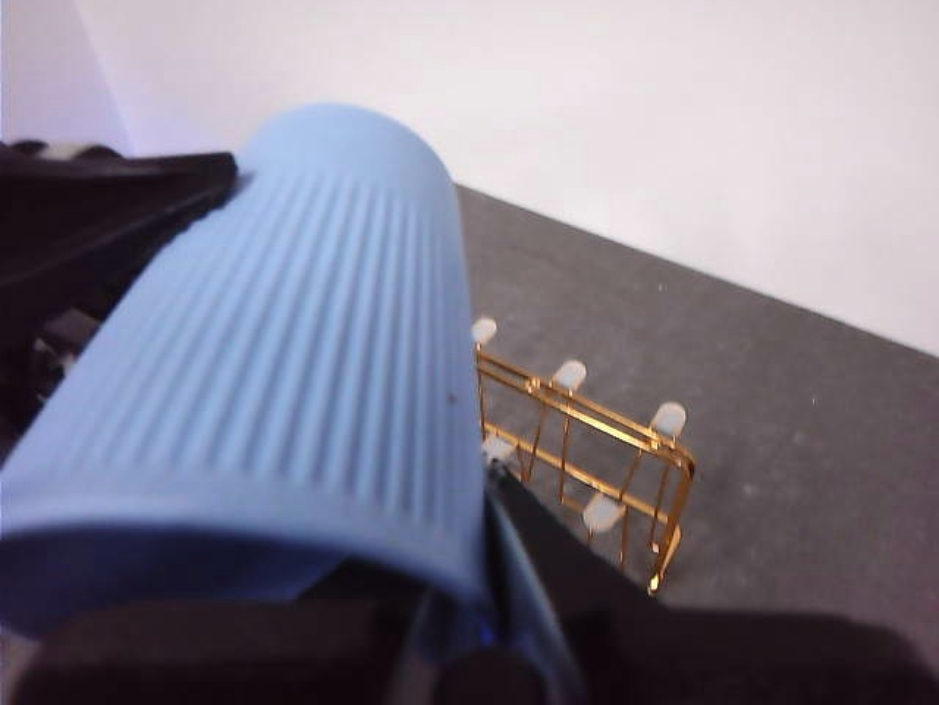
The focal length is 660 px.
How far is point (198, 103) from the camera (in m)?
1.171
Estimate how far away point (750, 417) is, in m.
0.642
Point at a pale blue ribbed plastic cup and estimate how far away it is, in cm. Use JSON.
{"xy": [310, 366], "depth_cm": 10.0}
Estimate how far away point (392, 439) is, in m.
0.097
